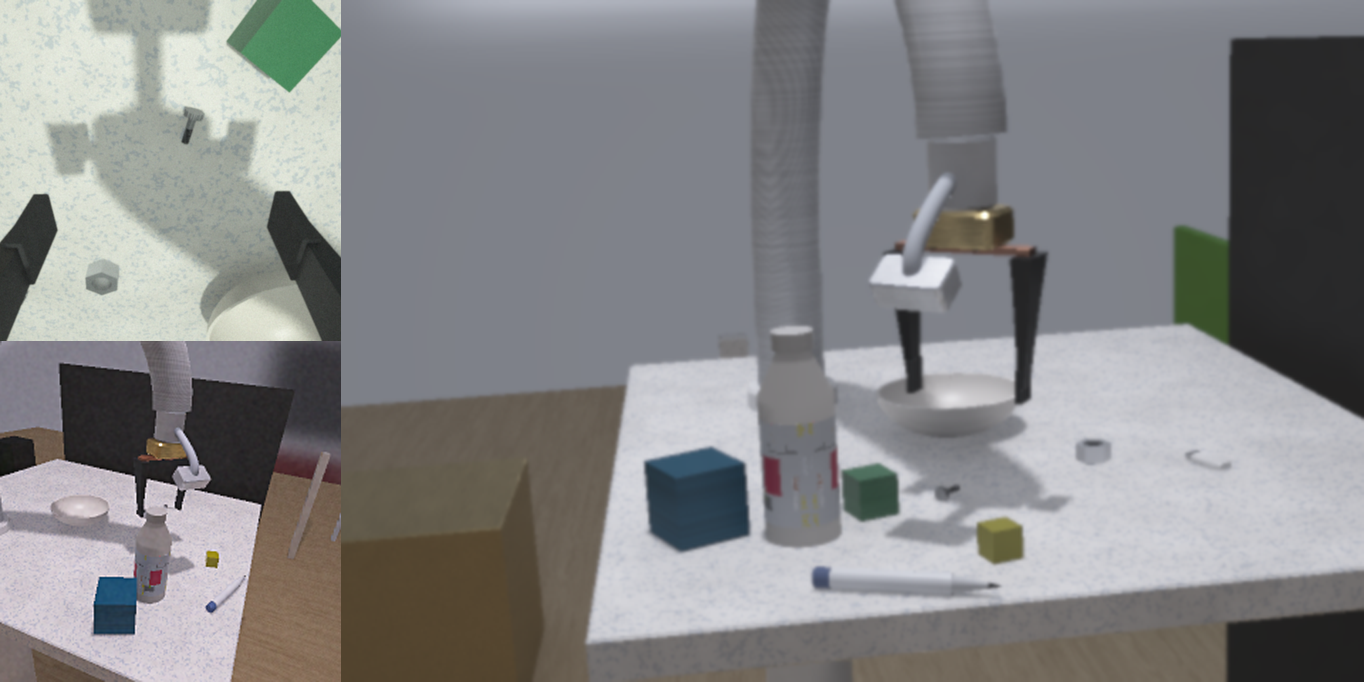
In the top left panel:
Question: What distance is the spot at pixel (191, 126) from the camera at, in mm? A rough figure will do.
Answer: 176 mm

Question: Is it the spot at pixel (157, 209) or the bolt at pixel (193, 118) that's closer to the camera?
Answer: the bolt at pixel (193, 118)

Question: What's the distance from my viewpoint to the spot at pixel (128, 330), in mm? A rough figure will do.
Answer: 302 mm

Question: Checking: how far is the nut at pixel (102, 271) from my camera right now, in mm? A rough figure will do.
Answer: 234 mm

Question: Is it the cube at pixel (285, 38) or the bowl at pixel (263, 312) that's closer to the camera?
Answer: the cube

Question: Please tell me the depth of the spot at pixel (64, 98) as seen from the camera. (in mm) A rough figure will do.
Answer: 172 mm

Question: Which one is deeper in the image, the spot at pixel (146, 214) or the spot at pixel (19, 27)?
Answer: the spot at pixel (146, 214)

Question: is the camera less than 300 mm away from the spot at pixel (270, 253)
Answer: yes

